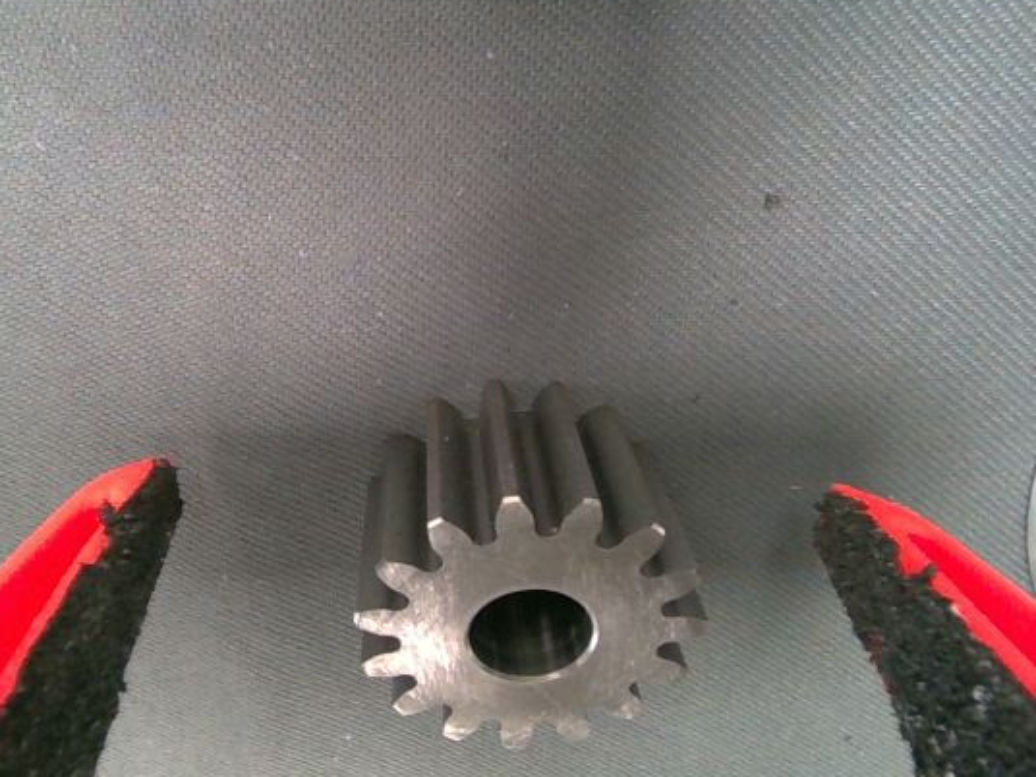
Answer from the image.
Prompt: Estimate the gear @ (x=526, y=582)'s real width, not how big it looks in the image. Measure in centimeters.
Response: 3.8 centimetres.

